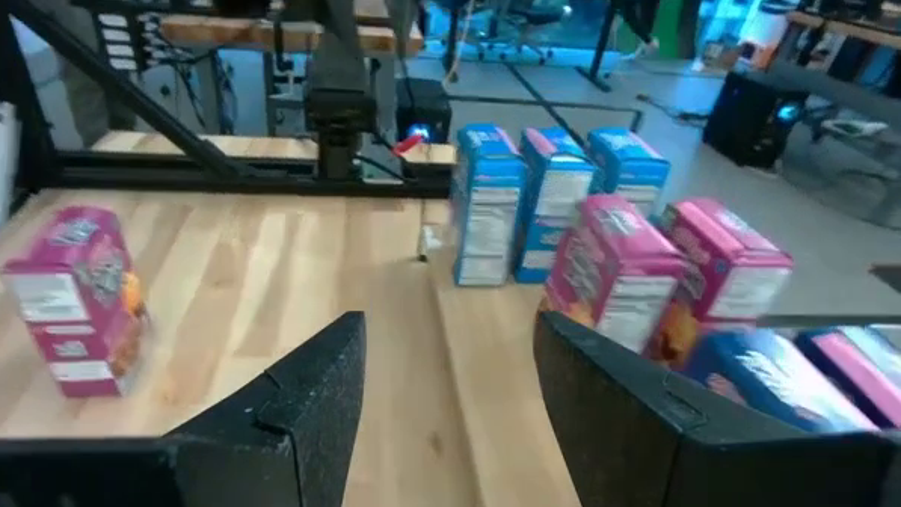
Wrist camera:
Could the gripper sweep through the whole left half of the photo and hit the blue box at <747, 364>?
no
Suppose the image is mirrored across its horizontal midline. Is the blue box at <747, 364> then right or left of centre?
right
